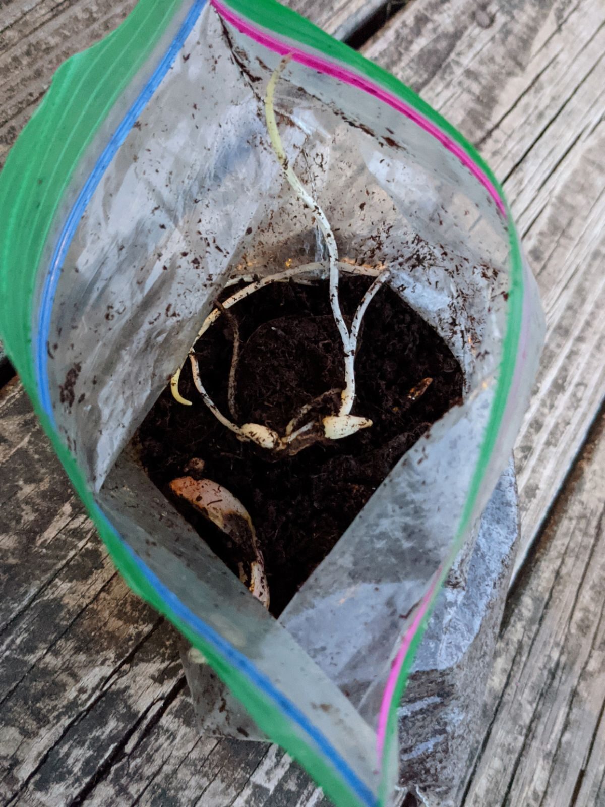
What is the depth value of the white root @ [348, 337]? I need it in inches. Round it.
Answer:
About 7 inches.
